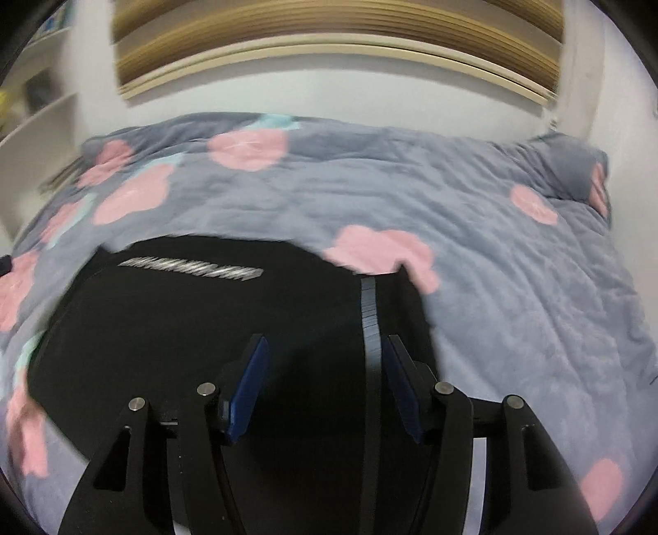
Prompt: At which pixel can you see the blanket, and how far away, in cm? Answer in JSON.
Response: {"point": [514, 296], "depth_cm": 29}

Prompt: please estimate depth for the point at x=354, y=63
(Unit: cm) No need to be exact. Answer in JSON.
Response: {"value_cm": 48}

